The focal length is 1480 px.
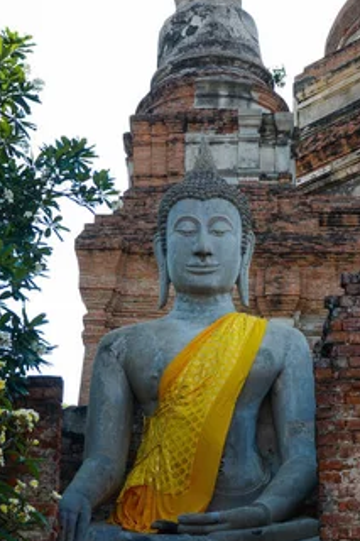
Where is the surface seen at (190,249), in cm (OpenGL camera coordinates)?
(6, 12, -848)

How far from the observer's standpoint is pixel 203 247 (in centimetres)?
843

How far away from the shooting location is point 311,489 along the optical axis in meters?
7.40

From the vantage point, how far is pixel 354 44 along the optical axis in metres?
15.7

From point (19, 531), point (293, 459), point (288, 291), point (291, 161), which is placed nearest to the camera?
point (19, 531)

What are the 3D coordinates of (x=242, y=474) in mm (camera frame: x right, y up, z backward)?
(323, -1054, -7640)

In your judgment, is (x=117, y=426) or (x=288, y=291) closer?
(x=117, y=426)

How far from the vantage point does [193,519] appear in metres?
7.17

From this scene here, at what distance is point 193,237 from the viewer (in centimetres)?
851

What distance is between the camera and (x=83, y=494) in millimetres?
7452

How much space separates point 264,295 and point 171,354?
346 cm

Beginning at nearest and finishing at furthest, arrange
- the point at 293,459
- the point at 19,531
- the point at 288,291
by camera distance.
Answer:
the point at 19,531 → the point at 293,459 → the point at 288,291

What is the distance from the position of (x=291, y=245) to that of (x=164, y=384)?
3874mm

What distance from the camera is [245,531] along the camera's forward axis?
23.2ft

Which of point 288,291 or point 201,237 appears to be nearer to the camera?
point 201,237

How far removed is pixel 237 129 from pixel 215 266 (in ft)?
19.3

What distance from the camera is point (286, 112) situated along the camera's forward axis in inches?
577

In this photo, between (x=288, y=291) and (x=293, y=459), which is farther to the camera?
(x=288, y=291)

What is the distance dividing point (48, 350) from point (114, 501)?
4.91ft

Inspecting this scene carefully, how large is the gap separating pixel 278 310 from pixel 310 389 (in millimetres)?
3559

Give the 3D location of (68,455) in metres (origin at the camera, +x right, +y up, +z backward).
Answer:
(-0.62, -1.03, -8.21)

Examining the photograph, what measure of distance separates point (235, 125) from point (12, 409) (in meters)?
8.37

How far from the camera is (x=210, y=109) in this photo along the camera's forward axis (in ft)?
47.4
